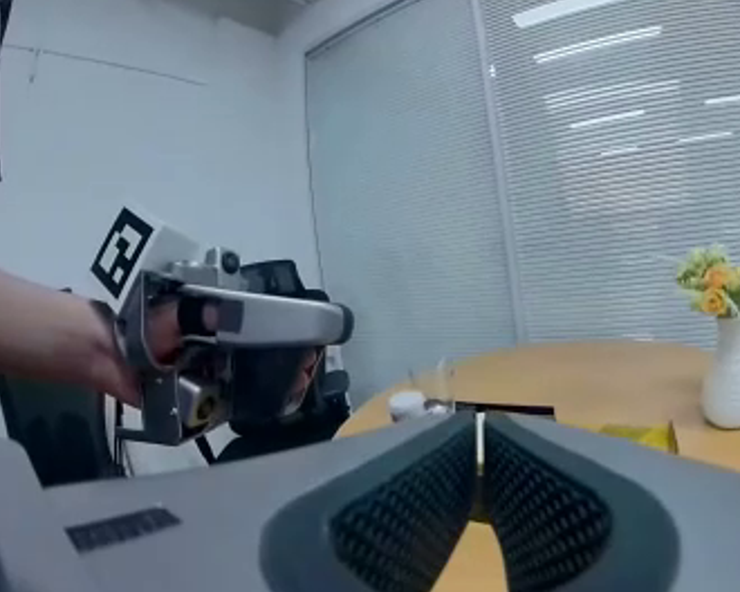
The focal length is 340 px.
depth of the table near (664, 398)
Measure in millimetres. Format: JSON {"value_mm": 517}
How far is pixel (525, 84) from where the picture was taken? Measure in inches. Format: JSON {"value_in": 41.1}
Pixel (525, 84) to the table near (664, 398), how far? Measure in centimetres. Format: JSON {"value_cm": 118.1}
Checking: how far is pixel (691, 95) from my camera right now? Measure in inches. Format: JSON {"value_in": 25.8}
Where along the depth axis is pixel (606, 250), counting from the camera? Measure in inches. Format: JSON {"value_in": 38.0}
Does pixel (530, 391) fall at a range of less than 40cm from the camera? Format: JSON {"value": false}
